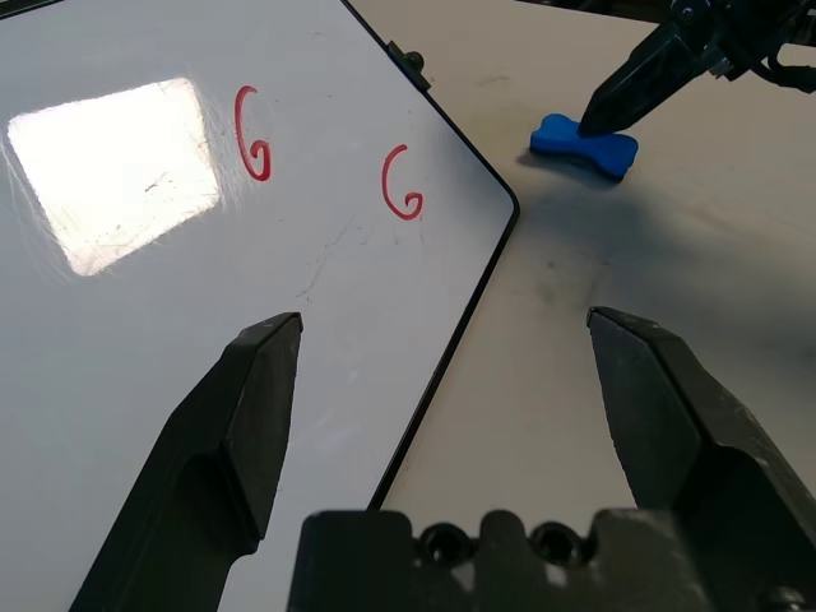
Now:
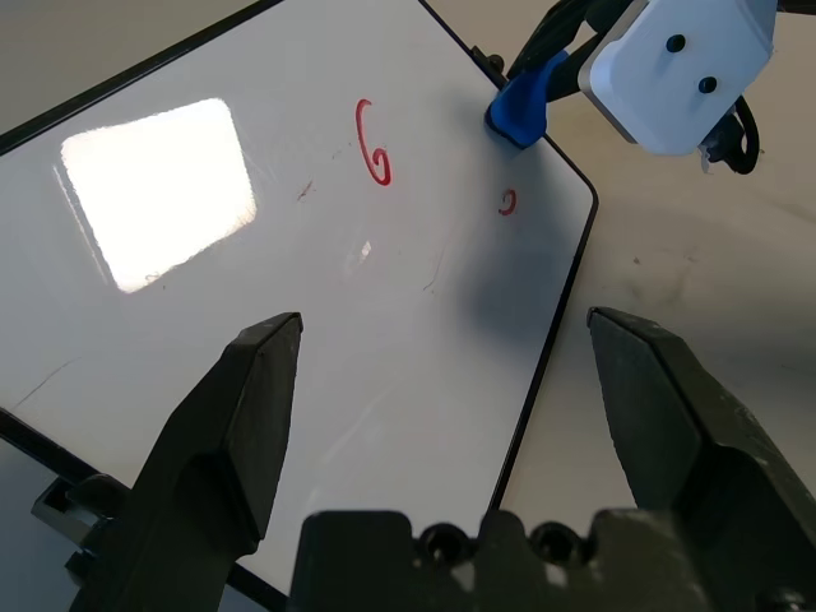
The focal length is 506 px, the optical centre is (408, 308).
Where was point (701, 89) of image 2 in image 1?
moved
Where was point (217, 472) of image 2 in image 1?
on the gripper
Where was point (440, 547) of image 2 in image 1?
on the gripper
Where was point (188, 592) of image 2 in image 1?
on the gripper
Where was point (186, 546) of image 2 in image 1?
on the gripper
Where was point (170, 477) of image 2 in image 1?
on the gripper
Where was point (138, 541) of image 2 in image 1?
on the gripper
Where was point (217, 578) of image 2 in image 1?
on the gripper
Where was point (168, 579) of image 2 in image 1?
on the gripper
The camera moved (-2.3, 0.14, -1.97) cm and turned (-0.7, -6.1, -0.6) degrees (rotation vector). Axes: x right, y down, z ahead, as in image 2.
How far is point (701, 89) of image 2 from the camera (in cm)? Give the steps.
Same point in image 1: it moved, so can't triangulate
Depth by eye: about 17.7 cm
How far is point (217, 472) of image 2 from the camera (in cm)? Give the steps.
Same point in image 1: it moves with the camera, so can't triangulate
Depth by eye: about 7.8 cm
